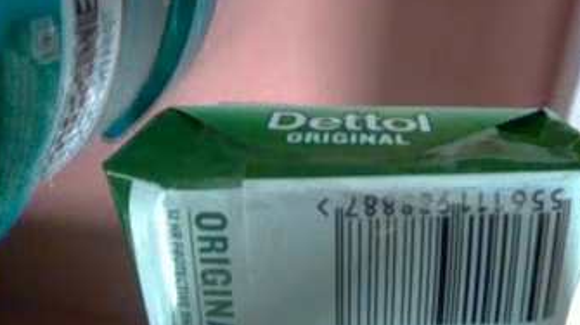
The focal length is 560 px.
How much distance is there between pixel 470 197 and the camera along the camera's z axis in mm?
56

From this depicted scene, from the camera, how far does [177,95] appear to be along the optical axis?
8.48 inches

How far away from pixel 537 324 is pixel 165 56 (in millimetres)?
132

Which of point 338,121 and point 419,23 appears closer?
point 338,121

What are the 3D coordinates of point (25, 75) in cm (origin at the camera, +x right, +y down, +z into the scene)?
(-4.1, -1.4, 9.2)

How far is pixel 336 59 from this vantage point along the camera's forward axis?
0.199m

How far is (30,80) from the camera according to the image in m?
0.094

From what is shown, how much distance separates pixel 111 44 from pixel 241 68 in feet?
0.285

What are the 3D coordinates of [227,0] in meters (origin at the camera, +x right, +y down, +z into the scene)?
(-0.021, -0.057, 0.197)

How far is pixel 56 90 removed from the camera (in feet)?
0.337

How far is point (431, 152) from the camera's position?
59 mm

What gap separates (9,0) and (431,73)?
143mm

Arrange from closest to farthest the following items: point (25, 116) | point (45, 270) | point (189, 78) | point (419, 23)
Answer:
point (25, 116)
point (419, 23)
point (189, 78)
point (45, 270)

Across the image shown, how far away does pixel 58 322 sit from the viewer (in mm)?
258

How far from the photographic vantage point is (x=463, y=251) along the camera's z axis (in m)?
0.058

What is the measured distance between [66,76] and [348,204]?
2.76 inches

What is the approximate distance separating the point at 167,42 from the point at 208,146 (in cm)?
10.7

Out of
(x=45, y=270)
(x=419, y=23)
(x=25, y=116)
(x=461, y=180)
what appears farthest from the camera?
(x=45, y=270)

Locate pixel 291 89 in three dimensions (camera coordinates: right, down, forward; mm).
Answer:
(1, -27, 207)

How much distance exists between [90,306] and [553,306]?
0.238 metres

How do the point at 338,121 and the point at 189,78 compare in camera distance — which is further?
the point at 189,78

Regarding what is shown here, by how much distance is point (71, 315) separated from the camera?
0.263 metres

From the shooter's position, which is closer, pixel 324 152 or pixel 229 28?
pixel 324 152
